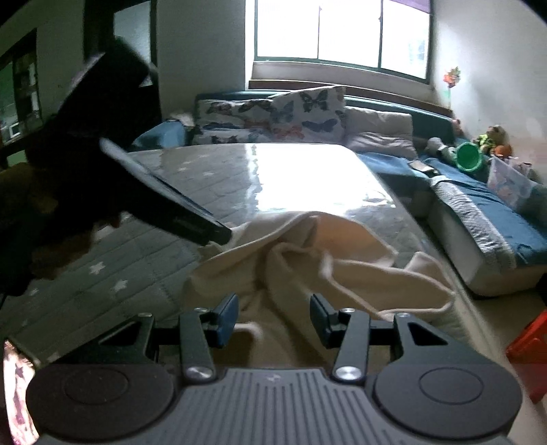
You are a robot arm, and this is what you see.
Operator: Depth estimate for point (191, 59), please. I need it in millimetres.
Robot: 1690 mm
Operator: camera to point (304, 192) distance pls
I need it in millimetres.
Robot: 448 mm
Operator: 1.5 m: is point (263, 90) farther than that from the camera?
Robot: yes
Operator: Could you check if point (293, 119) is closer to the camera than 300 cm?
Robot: yes
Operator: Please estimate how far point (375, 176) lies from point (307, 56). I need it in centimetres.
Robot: 253.1 cm
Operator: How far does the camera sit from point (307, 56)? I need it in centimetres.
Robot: 225.0 cm
